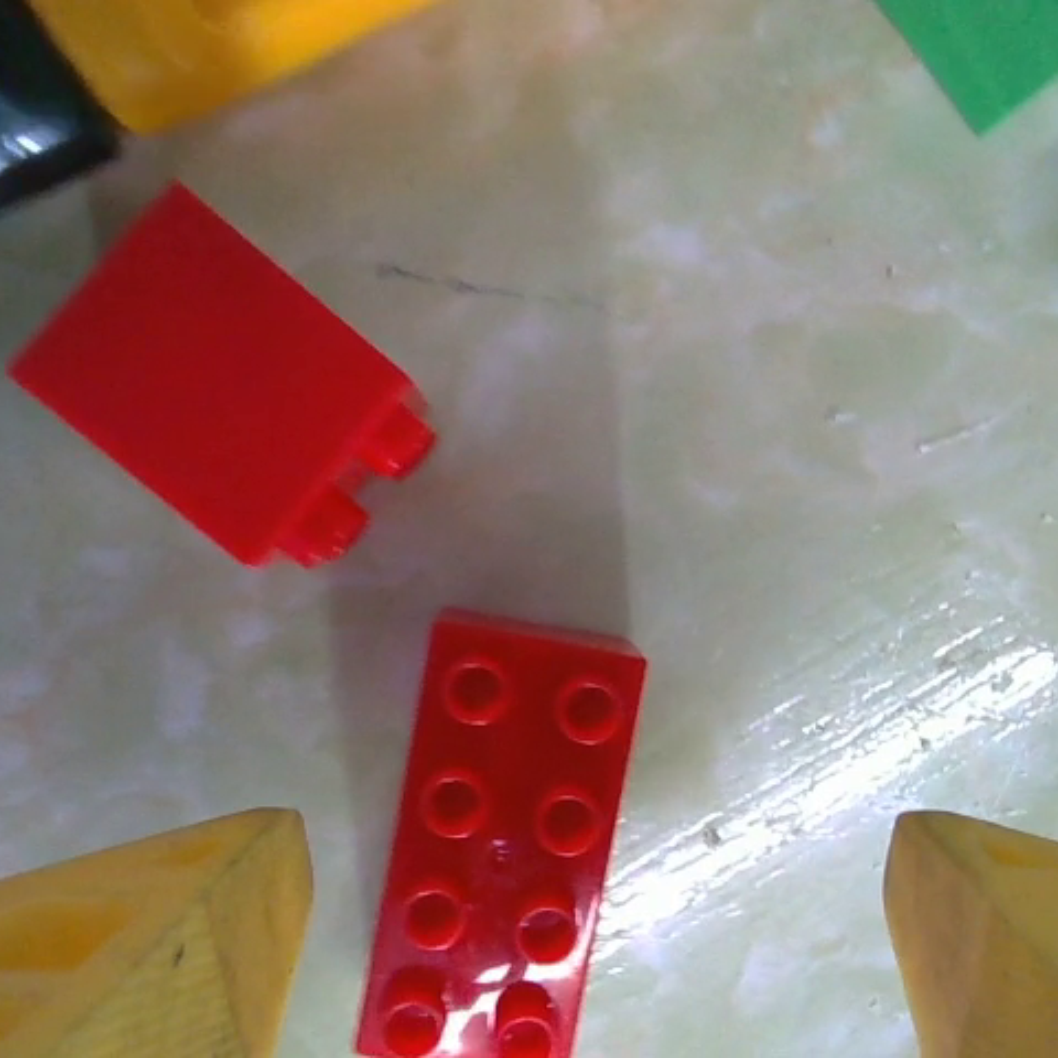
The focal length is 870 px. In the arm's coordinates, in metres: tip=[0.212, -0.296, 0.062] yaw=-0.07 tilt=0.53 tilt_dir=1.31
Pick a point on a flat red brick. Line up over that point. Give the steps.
Flat red brick: at (505, 827)
Going straight down, the gripper lands at: (576, 741)
Gap right in the picture ≈ -0.010 m
Gap up in the picture ≈ -0.013 m
Picture right, in the arm's axes = (cos(yaw), sin(yaw)) = (cos(-0.07), sin(-0.07)) = (0.998, -0.070)
Picture up, in the arm's axes = (-sin(yaw), cos(yaw)) = (0.070, 0.998)
Move = gap right × picture right + gap up × picture up = -0.010 × (0.998, -0.070) + (-0.013) × (0.070, 0.998) = (-0.011, -0.012) m
Target = tip + move = (0.212, -0.296) + (-0.011, -0.012) = (0.201, -0.308) m
Distance to move = √((-0.011)² + (-0.012)²) = 0.016 m
Lined up already (within 0.02 m)? 0.016 < 0.02, so yes
